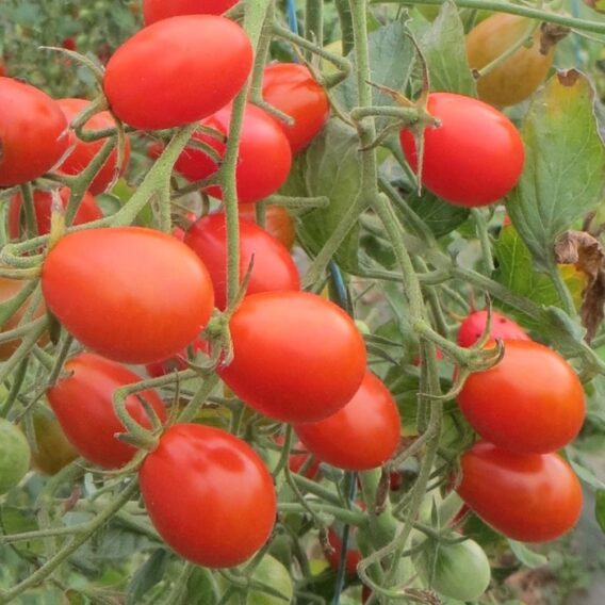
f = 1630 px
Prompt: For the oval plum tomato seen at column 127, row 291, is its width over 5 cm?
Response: nope

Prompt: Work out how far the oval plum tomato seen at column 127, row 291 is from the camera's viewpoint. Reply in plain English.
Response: That's 37.3 cm.

